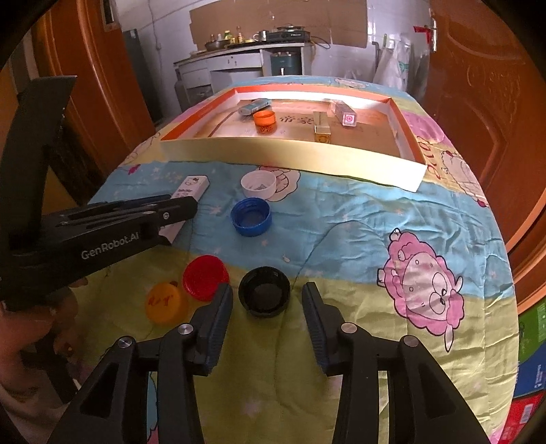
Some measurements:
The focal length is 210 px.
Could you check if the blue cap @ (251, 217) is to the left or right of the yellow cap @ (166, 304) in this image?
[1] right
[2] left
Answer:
[1]
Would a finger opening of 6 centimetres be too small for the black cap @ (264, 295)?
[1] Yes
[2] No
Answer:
[2]
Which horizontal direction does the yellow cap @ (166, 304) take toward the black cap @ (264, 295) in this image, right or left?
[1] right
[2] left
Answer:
[1]
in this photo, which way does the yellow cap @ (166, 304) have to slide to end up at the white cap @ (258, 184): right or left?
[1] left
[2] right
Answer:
[2]
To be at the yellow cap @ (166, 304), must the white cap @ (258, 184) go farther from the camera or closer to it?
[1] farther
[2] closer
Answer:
[2]
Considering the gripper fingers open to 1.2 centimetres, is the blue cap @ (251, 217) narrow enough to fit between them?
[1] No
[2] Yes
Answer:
[1]
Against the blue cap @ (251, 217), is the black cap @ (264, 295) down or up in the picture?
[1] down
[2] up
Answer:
[1]
